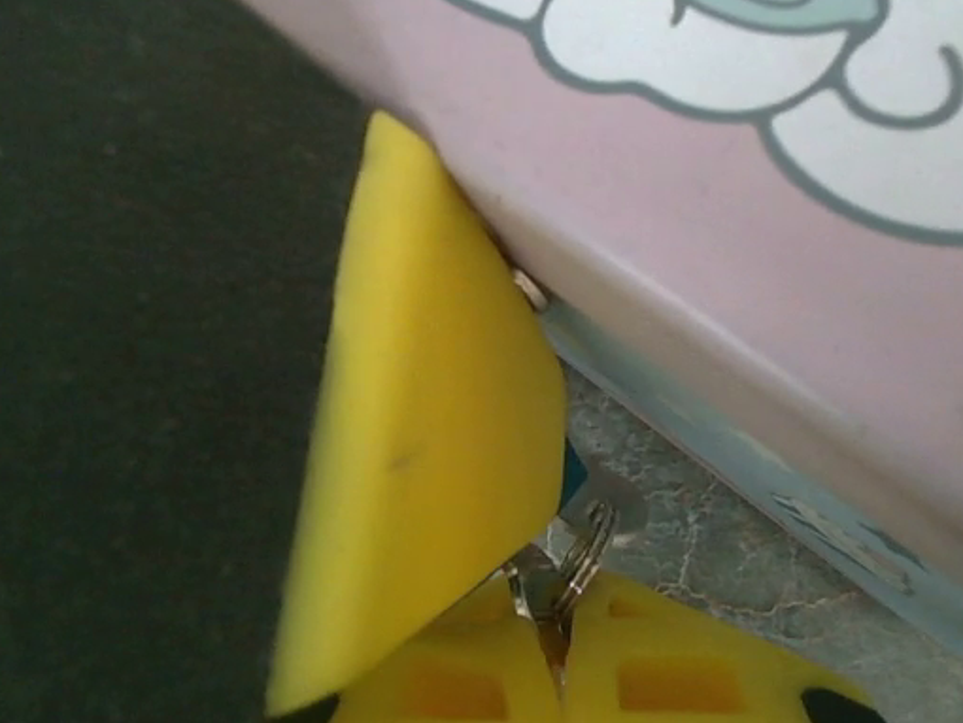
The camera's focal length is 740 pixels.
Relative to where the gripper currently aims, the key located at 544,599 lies 0.1 inches to the left and 0.4 inches up.
